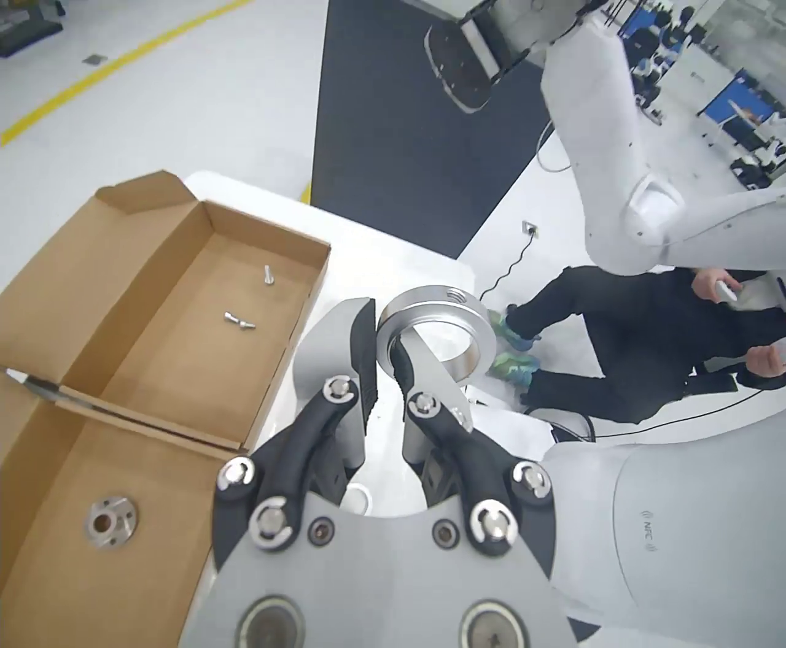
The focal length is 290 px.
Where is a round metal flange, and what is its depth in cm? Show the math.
Position in the image: (110, 523)
Opposite edges: (85, 522), (136, 522)
Size in the image = 136 − 85 = 51 px
Actual size ≈ 4.9 cm
Depth = focal length × actual size / size in the image = 290 × 4.9 / 51 = 27.9 cm
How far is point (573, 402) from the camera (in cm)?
106.6
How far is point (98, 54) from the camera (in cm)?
163.3
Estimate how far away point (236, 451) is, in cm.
31.6
